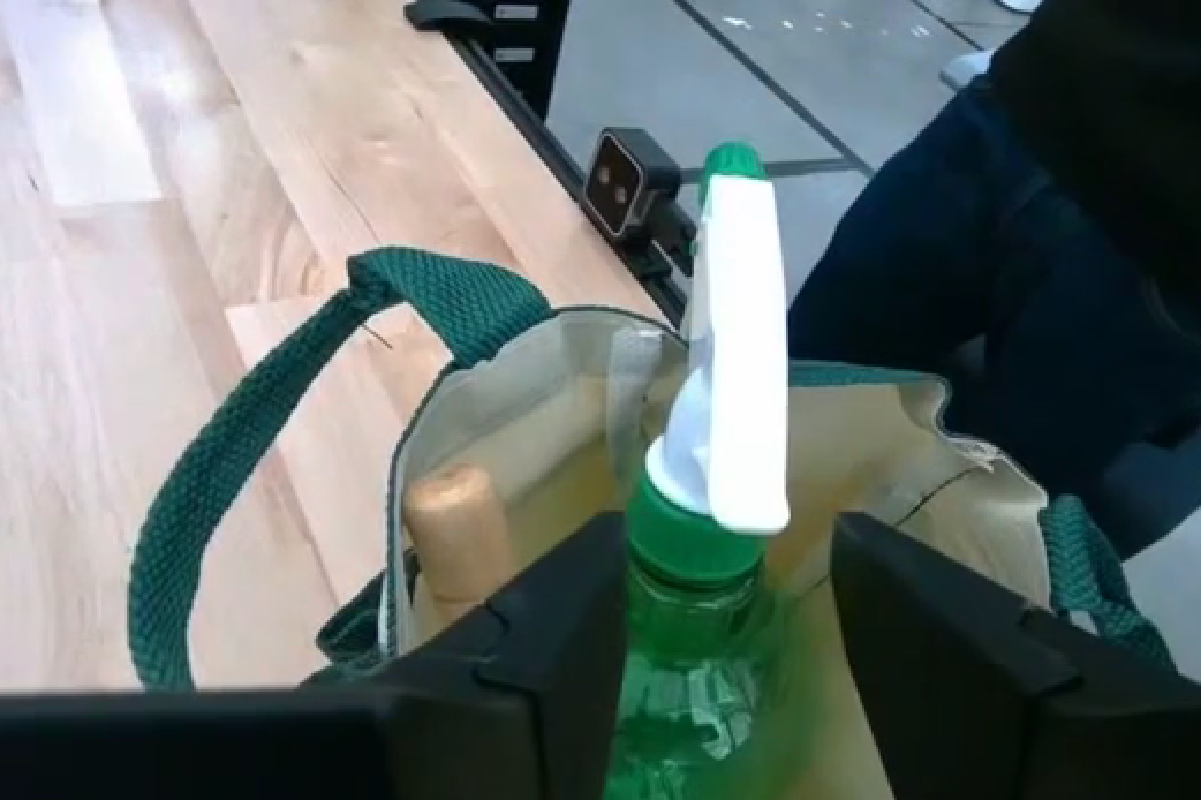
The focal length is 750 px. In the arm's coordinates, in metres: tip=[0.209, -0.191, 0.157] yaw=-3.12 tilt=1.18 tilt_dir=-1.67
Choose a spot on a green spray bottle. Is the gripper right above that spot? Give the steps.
Green spray bottle: pixel (697, 623)
Spot straight below the gripper: (672, 659)
Error right in the picture ≈ 0.003 m
Error up in the picture ≈ 0.005 m
Picture right, in the arm's axes = (cos(yaw), sin(yaw)) = (cos(-3.12), sin(-3.12)) = (-1.000, -0.022)
Picture up, in the arm's axes = (-sin(yaw), cos(yaw)) = (0.022, -1.000)
Move = error right × picture right + error up × picture up = 0.003 × (-1.000, -0.022) + 0.005 × (0.022, -1.000) = (-0.003, -0.005) m
Goal = tip + move = (0.209, -0.191) + (-0.003, -0.005) = (0.206, -0.196) m
Distance to move = √((-0.003)² + (-0.005)²) = 0.006 m
Lined up (within 0.02 m)? 0.006 < 0.02, so yes
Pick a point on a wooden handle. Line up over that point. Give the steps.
Wooden handle: pixel (459, 529)
Spot straight below the gripper: (672, 659)
Error right in the picture ≈ -0.041 m
Error up in the picture ≈ 0.013 m
Picture right, in the arm's axes = (cos(yaw), sin(yaw)) = (cos(-3.12), sin(-3.12)) = (-1.000, -0.022)
Picture up, in the arm's axes = (-sin(yaw), cos(yaw)) = (0.022, -1.000)
Move = error right × picture right + error up × picture up = -0.041 × (-1.000, -0.022) + 0.013 × (0.022, -1.000) = (0.041, -0.012) m
Goal = tip + move = (0.209, -0.191) + (0.041, -0.012) = (0.250, -0.203) m
Distance to move = √(0.041² + (-0.012)²) = 0.043 m
Lined up before the move (within 0.02 m)? 0.043 ≥ 0.02, so no
